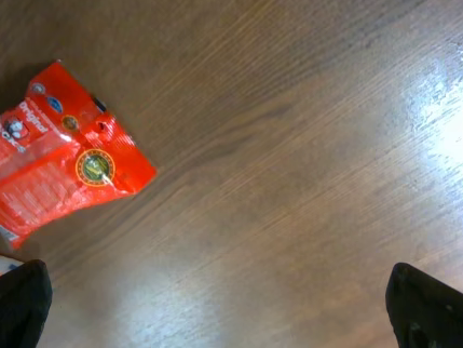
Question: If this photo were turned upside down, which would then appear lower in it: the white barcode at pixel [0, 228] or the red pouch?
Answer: the red pouch

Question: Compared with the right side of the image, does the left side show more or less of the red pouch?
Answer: more

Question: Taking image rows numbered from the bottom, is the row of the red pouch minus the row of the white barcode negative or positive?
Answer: positive

